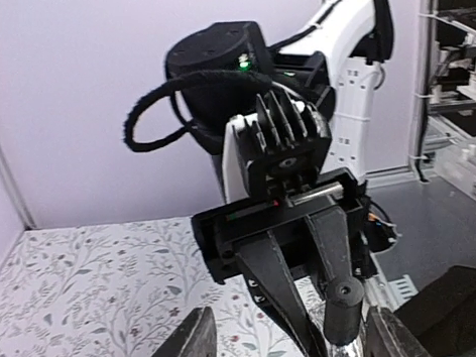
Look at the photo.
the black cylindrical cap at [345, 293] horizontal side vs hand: Right
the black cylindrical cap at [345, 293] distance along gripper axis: 2.3 cm
